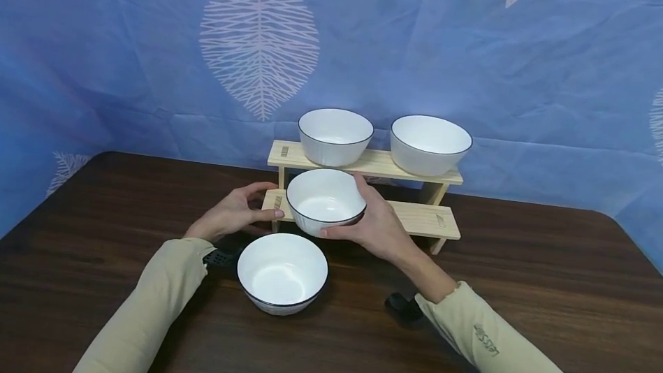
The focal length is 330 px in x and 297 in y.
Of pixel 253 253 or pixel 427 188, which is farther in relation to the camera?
pixel 427 188

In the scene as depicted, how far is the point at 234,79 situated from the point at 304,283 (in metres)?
0.34

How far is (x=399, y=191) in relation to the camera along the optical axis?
64.9 cm

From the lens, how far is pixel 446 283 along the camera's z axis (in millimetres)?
377

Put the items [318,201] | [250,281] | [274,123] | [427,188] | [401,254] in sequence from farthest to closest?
[427,188], [274,123], [318,201], [250,281], [401,254]

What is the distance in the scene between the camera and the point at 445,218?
21.10 inches

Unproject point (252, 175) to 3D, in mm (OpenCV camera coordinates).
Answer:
(-158, -24, 650)

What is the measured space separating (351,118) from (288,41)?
15.0cm

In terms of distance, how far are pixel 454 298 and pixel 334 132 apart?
277 millimetres

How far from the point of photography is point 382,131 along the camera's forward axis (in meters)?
0.56

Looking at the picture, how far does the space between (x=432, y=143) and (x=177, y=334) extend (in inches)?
17.28

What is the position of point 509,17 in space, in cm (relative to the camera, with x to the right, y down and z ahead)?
(21.3, -22.6, 41.3)

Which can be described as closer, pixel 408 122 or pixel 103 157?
pixel 408 122

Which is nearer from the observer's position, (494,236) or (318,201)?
(318,201)

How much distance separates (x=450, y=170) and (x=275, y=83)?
11.95 inches

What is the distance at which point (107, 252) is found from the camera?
18.20 inches

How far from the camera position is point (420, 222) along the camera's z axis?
0.52 meters

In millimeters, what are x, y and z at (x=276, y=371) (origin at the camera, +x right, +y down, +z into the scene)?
(-63, 231, 383)

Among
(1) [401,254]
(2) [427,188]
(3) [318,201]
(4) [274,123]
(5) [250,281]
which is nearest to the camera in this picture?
(1) [401,254]

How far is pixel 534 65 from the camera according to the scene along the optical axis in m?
0.46

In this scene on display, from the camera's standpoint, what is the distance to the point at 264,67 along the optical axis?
0.47m

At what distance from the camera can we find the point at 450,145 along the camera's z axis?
0.49 metres

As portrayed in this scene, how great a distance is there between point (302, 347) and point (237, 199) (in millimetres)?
225
